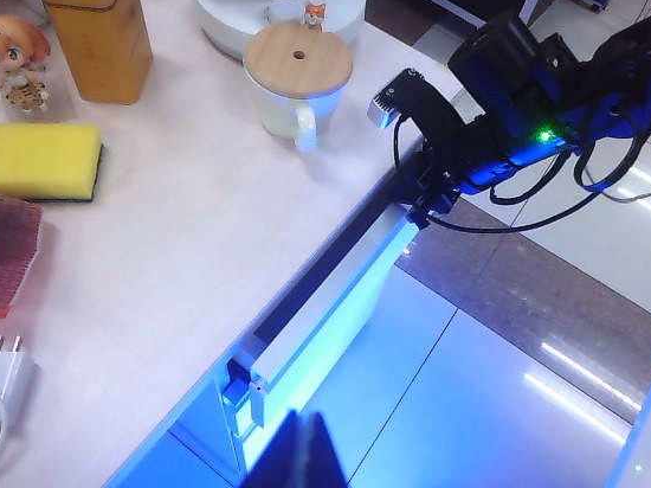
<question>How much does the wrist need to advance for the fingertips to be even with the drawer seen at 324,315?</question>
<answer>approx. 29.2cm</answer>
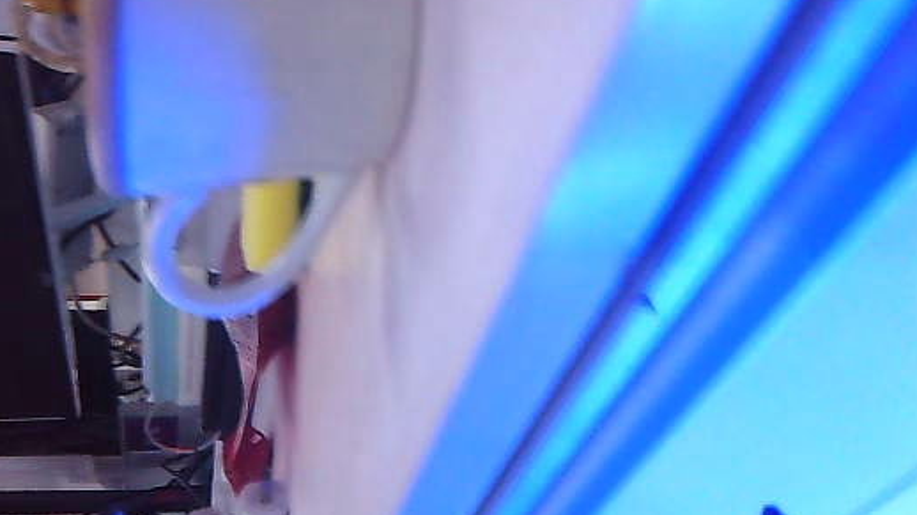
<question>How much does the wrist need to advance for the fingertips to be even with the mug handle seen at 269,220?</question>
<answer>approx. 29.9cm</answer>
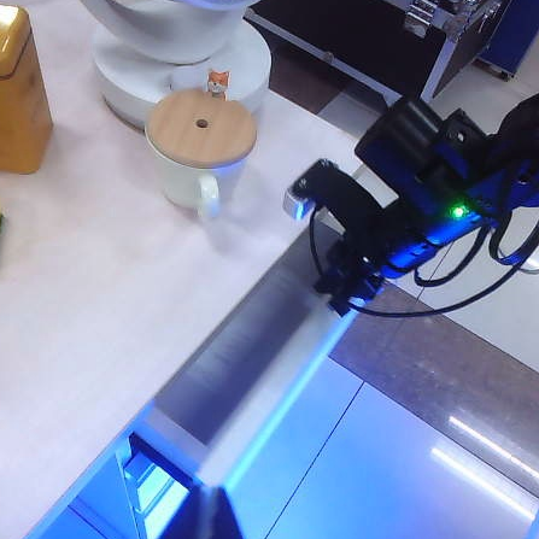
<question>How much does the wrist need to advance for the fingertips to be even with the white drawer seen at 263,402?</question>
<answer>approx. 30.8cm</answer>
